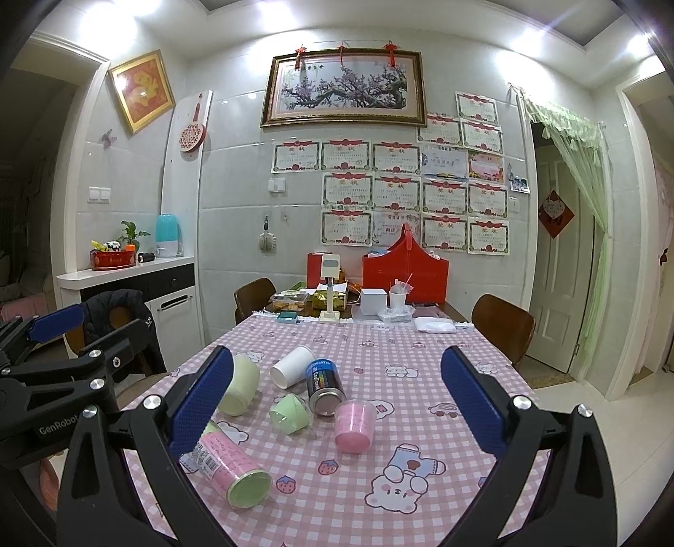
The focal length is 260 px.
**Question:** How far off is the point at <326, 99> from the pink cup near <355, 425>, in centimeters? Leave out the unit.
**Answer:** 156.0

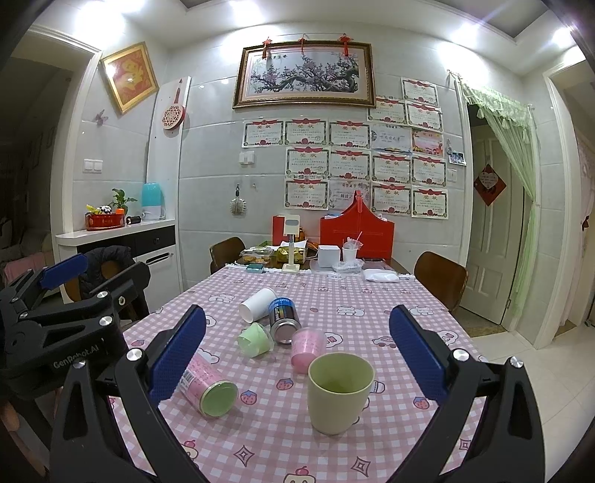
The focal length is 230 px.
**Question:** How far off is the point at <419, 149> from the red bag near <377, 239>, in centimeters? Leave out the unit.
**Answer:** 69.6

